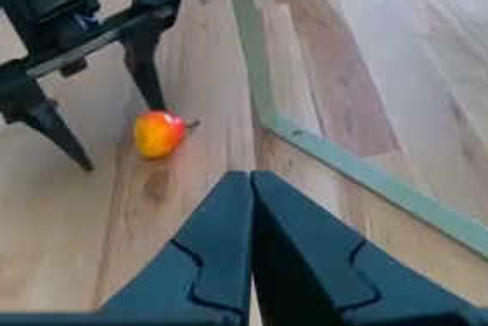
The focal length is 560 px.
If the photo were rotated 180 degrees, which side would the small orange fruit seen at 160,127 end up on, left or right? Return JSON.
Answer: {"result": "right"}
If you read the photo like a line of Hebrew text, does the small orange fruit seen at 160,127 come after or before the middle? Return JSON.
Answer: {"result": "after"}
